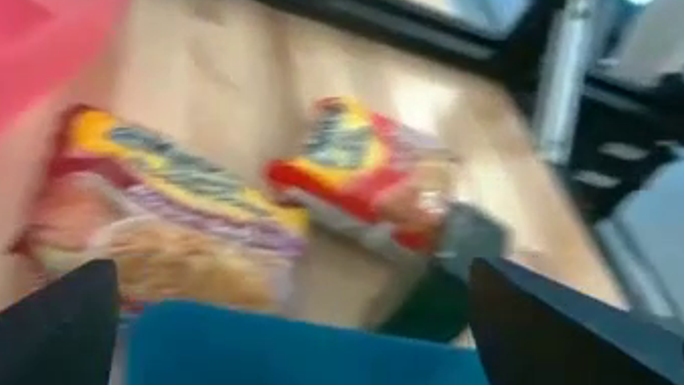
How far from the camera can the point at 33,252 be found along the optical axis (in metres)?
0.240

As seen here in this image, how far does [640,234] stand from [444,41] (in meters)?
1.965

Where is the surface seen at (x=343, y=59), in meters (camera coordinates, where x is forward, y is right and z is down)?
(0.556, -0.001, -0.112)

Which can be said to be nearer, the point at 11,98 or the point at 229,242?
the point at 229,242

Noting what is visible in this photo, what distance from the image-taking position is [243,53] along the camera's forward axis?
491 millimetres

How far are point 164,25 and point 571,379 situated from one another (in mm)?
438

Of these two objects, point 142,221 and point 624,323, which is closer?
point 624,323

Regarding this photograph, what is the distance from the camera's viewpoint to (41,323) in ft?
0.246

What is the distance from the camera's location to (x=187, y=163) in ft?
1.024

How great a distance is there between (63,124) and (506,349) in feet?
0.879

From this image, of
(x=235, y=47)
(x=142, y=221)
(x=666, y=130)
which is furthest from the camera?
(x=666, y=130)

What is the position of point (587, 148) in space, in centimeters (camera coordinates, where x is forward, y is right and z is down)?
(73.5, 25.5, -4.7)

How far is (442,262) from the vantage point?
28.7 cm

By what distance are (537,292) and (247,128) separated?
348mm

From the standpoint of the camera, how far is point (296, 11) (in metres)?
0.575

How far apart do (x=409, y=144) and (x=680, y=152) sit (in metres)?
0.461

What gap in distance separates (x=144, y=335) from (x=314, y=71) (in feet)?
1.099

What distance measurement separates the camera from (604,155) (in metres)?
0.744

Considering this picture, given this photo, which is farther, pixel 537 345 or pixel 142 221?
pixel 142 221

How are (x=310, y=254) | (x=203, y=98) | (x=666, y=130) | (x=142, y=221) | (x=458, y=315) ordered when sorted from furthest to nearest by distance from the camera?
(x=666, y=130) → (x=203, y=98) → (x=310, y=254) → (x=458, y=315) → (x=142, y=221)

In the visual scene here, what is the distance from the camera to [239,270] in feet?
0.901

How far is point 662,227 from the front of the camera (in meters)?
2.465

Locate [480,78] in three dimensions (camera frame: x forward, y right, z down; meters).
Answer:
(0.659, 0.131, -0.111)
